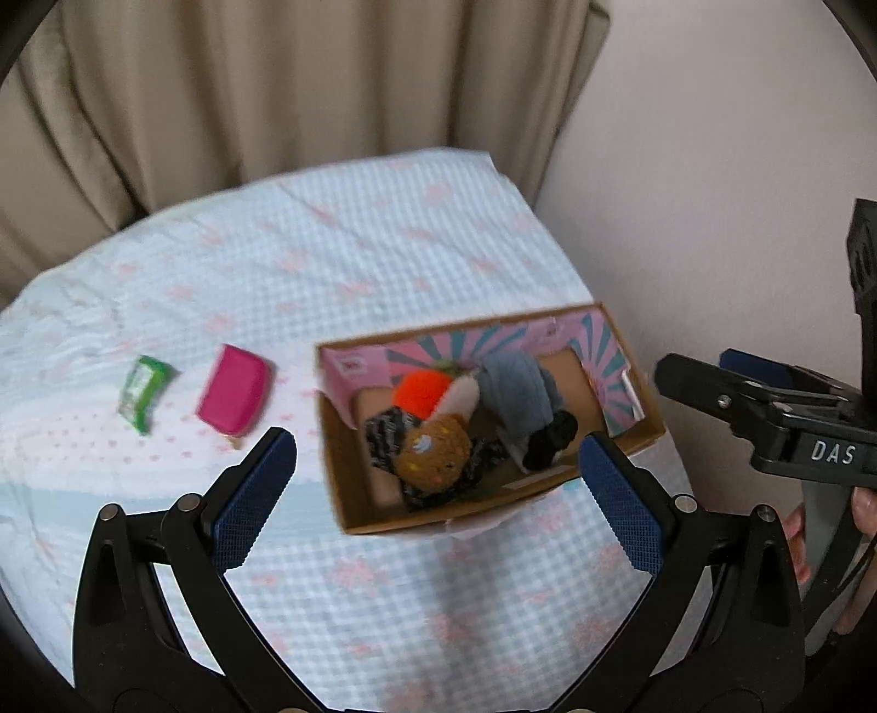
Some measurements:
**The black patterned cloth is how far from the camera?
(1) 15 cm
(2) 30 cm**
2

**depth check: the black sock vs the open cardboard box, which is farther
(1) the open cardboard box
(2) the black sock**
2

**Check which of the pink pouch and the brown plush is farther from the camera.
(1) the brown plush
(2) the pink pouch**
2

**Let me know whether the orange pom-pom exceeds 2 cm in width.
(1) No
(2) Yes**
2

